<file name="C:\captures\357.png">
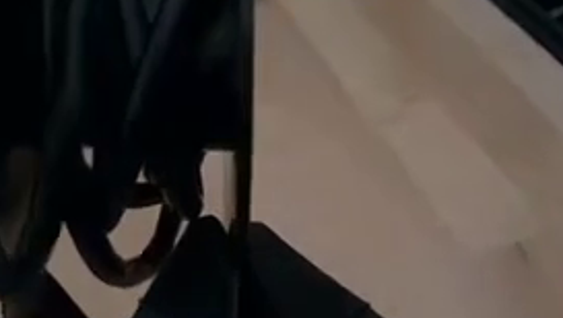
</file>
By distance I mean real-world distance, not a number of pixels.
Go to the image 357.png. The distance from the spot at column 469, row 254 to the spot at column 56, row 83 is 286 millimetres.
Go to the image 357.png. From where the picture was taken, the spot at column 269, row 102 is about 419 millimetres away.
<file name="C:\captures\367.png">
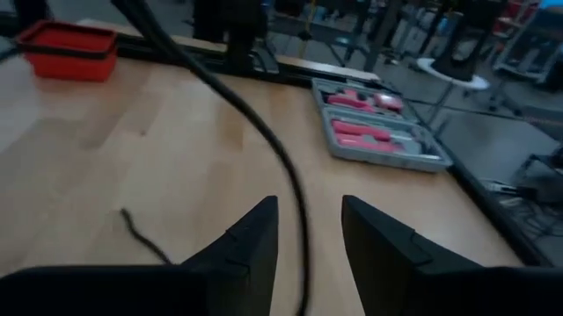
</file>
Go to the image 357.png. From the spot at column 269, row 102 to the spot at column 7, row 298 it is 319 millimetres.
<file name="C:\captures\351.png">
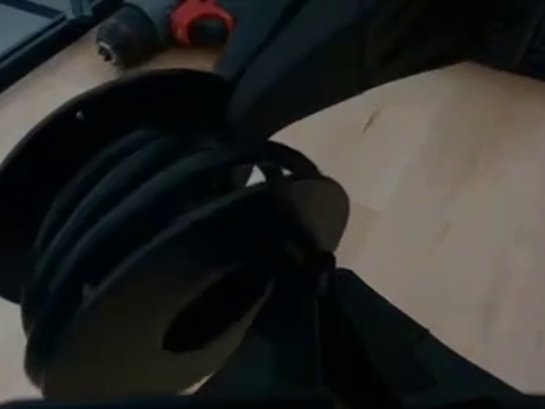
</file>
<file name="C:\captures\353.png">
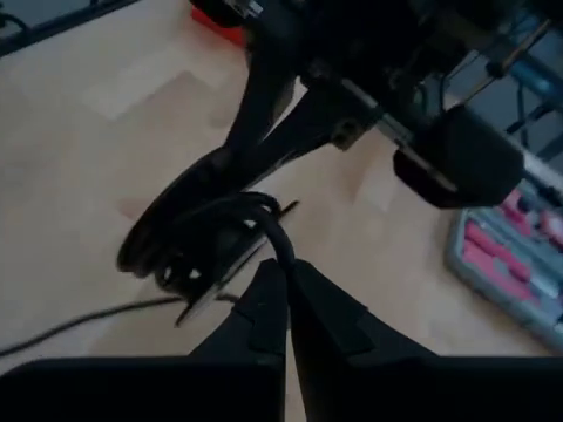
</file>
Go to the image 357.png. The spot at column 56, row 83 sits 104 millimetres from the camera.
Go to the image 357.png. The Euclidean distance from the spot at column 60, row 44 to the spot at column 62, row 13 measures 5 millimetres.
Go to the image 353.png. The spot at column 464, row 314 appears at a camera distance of 443 millimetres.
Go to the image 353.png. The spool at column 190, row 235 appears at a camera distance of 145 millimetres.
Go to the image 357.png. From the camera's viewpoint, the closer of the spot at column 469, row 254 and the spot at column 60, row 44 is the spot at column 60, row 44.
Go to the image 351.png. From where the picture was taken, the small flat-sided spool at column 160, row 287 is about 93 millimetres away.
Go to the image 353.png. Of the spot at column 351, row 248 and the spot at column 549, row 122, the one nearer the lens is the spot at column 351, row 248.
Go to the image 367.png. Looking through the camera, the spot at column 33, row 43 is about 422 millimetres away.
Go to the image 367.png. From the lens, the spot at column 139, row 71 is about 503 millimetres away.
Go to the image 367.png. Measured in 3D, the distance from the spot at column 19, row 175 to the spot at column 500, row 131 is 3450 millimetres.
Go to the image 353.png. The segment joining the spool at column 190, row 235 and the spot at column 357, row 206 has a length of 337 millimetres.
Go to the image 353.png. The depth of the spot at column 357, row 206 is 459 millimetres.
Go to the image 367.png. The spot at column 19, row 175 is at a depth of 279 millimetres.
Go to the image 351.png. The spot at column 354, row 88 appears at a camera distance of 116 millimetres.
